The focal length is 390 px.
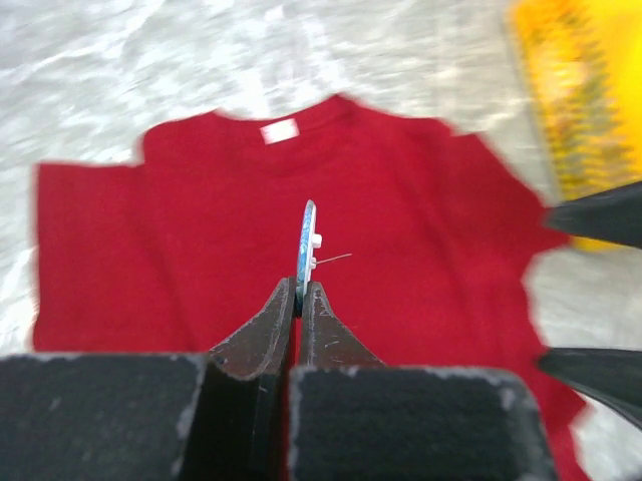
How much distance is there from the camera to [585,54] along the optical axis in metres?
0.47

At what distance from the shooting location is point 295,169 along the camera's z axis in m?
0.43

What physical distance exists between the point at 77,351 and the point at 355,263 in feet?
0.89

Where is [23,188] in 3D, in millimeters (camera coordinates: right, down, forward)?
(-268, -49, 352)

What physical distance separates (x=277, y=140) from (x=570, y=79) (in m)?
0.38

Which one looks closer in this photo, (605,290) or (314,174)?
(314,174)

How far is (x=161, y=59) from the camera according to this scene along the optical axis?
41.9 cm

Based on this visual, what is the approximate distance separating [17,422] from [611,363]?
17.2cm

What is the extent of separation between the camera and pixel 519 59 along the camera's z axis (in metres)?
0.57

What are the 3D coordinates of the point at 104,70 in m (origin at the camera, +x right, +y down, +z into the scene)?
(-0.220, -0.177, 0.399)

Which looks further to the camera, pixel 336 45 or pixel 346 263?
pixel 336 45

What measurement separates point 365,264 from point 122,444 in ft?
1.33

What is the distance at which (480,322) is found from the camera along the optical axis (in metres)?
0.45

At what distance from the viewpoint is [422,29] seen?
0.54 metres

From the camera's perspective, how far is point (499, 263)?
1.561 feet

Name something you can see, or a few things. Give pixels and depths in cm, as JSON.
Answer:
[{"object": "brooch", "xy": [307, 238], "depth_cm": 13.0}]

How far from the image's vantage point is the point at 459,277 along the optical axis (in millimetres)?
457

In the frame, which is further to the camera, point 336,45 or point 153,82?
point 336,45
